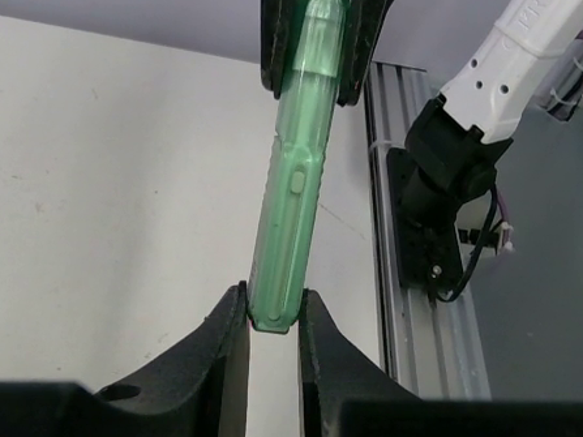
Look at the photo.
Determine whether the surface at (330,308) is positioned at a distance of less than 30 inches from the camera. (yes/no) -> Yes
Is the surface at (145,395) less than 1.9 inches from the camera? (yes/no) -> No
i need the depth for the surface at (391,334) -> 18.9 inches
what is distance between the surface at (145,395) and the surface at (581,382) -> 20.8 inches
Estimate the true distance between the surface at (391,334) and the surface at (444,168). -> 6.4 inches
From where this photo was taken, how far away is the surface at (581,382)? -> 19.0 inches
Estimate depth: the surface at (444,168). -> 18.5 inches
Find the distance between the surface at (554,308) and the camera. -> 21.1 inches
